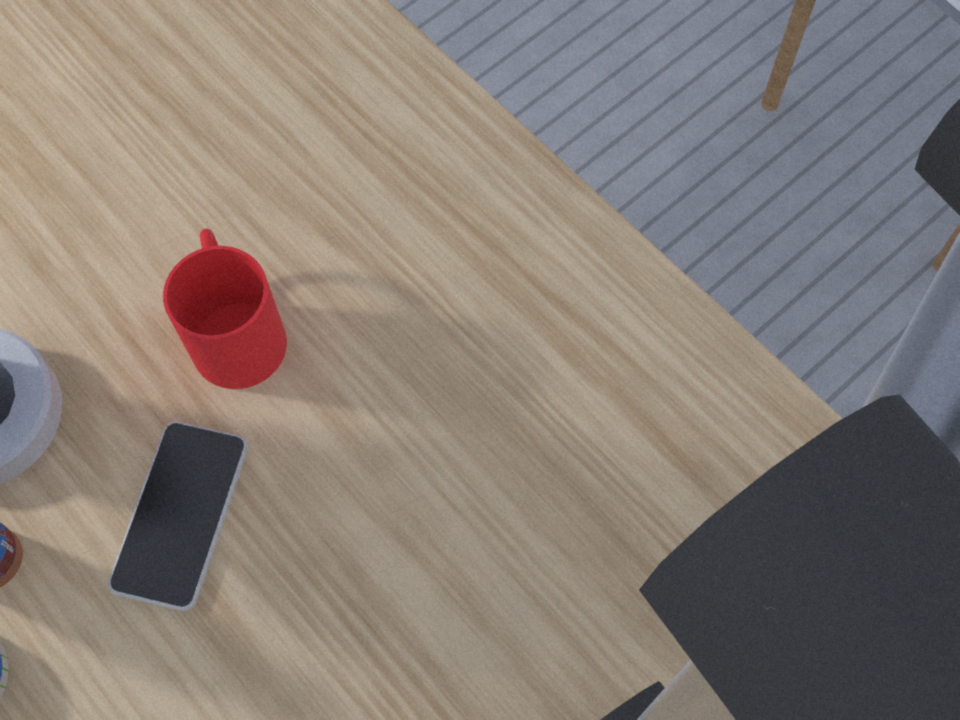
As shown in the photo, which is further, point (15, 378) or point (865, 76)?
point (865, 76)

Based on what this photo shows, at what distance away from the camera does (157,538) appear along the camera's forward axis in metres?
0.944

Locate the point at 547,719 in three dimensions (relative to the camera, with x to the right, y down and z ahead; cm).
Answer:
(4.9, 26.0, 89.6)

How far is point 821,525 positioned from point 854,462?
0.069 ft

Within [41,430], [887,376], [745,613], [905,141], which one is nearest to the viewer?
[745,613]

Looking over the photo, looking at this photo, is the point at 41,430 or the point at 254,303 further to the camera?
the point at 254,303

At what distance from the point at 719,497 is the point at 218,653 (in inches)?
15.65

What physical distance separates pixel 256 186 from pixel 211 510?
0.971ft

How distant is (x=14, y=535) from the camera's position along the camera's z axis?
0.945 metres

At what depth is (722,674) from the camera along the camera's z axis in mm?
360

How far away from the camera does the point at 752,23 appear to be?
2.087m

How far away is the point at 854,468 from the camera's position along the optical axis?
0.343 metres

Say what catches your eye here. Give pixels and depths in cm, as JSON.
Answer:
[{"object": "mug", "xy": [222, 306], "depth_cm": 102.7}]

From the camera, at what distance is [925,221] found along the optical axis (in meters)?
1.929

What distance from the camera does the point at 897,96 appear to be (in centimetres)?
202.5

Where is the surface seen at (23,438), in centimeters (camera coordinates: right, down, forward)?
(-34.9, 6.0, 94.9)

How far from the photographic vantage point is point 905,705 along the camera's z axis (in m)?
0.323

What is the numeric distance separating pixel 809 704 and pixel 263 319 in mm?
661
